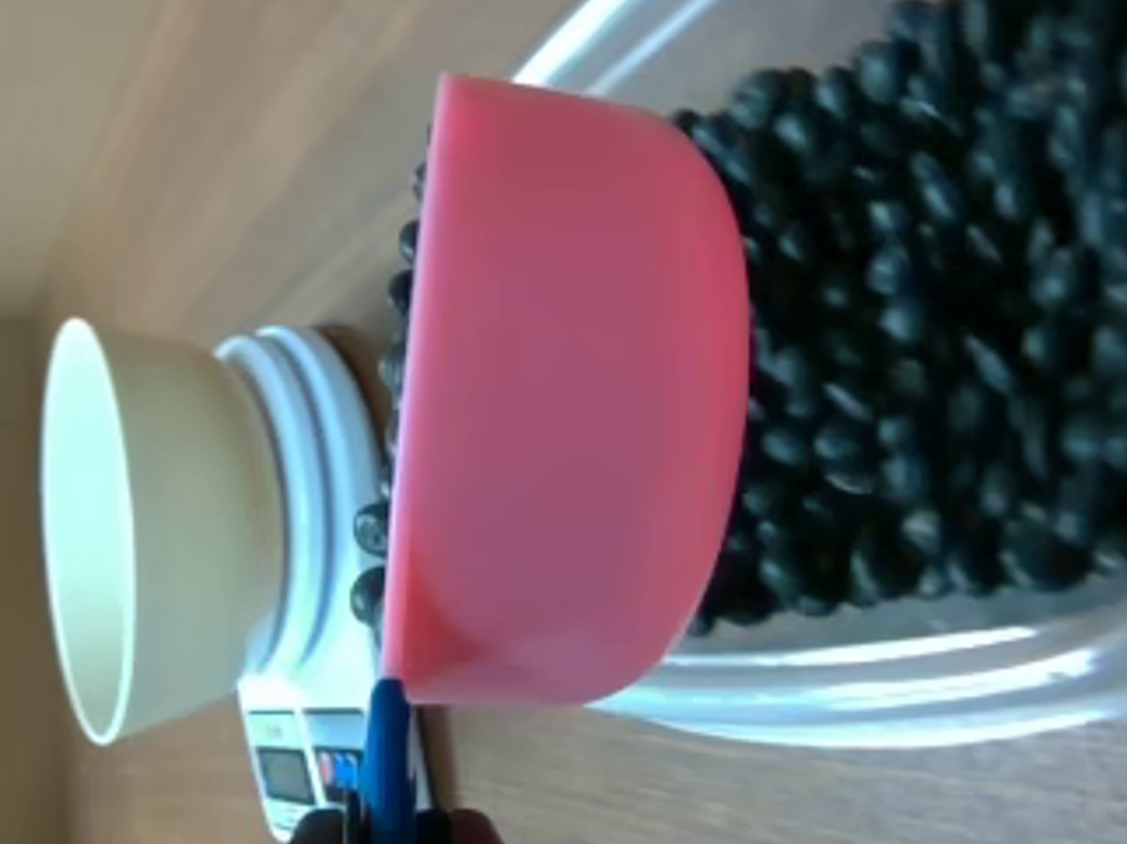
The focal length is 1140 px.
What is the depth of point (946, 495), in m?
0.18
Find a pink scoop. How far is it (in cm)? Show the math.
Location: (572, 418)
Edge pixels: (542, 701), (606, 102)
Size in the image = sqrt((606 - 542)^2 + (701 - 102)^2) = 602 px
True size ≈ 6.2 cm
Distance from the camera = focal length * true size / size in the image = 1140 * 6.2 / 602 = 11.7 cm
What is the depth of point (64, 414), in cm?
50.4
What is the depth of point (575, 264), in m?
0.11
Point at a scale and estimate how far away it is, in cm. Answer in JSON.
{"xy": [316, 656], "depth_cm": 44.4}
